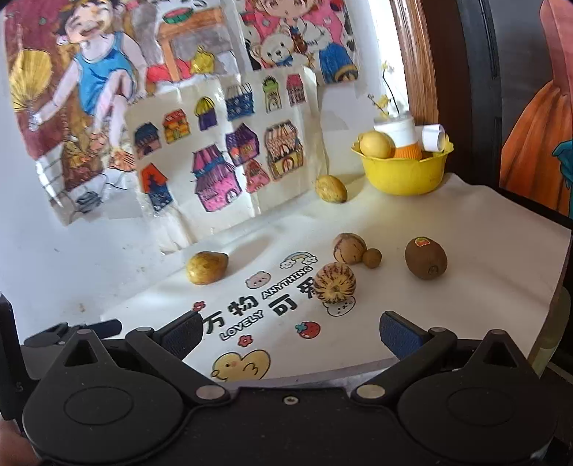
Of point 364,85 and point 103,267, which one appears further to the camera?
point 364,85

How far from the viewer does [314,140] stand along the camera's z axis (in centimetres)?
53.7

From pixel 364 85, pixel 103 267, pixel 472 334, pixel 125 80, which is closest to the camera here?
pixel 472 334

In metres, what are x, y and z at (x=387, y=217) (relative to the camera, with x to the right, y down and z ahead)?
(0.185, -0.030, 0.480)

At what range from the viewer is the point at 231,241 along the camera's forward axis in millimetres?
515

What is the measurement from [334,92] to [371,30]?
211 mm

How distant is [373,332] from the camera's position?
11.47 inches

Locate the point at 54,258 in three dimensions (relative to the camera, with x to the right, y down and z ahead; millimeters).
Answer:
(-399, 37, 344)

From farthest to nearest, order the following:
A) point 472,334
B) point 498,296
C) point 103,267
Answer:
point 103,267 → point 498,296 → point 472,334

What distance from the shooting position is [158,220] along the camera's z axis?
1.414 ft

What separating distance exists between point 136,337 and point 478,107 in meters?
0.85

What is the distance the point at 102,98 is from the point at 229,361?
1.365 ft

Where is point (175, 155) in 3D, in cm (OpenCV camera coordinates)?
(-17.9, -12.7, 40.5)

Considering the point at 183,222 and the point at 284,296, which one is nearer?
the point at 284,296

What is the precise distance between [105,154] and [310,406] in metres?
0.44

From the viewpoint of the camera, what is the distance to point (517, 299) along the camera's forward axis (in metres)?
0.25

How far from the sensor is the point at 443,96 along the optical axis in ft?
1.63

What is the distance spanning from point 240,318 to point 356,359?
16.6 centimetres

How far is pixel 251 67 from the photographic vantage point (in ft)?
1.37

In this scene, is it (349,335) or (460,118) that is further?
(460,118)

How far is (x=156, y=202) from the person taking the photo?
0.42 metres

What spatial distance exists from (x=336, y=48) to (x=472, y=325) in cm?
55.7

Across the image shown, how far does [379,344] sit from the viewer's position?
10.86 inches
